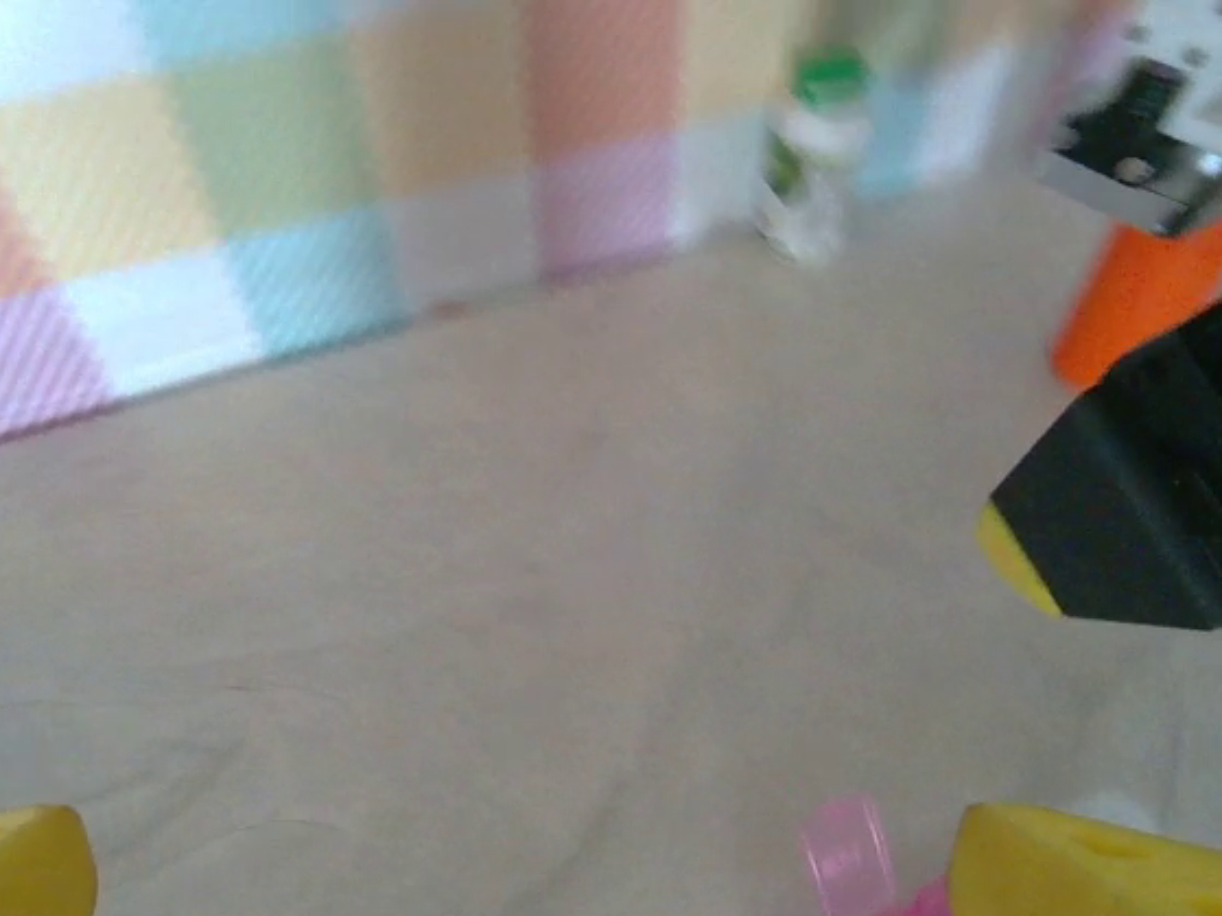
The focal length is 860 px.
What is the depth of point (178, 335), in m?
0.483
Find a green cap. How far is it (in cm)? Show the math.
Location: (833, 77)
Edge pixels: (793, 84), (865, 70)
Size in pixels = √((865 − 793)² + (84 − 70)²) = 73 px
True size ≈ 4.0 cm
Distance from the camera = focal length × true size / size in pixels = 860 × 4.0 / 73 = 47.1 cm
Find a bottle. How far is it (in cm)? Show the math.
Location: (818, 130)
Edge pixels: (767, 142), (857, 163)
Size in pixels = √((857 − 767)² + (163 − 142)²) = 92 px
True size ≈ 5.2 cm
Distance from the camera = focal length × true size / size in pixels = 860 × 5.2 / 92 = 48.6 cm
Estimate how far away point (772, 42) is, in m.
0.476
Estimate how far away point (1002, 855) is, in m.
0.084
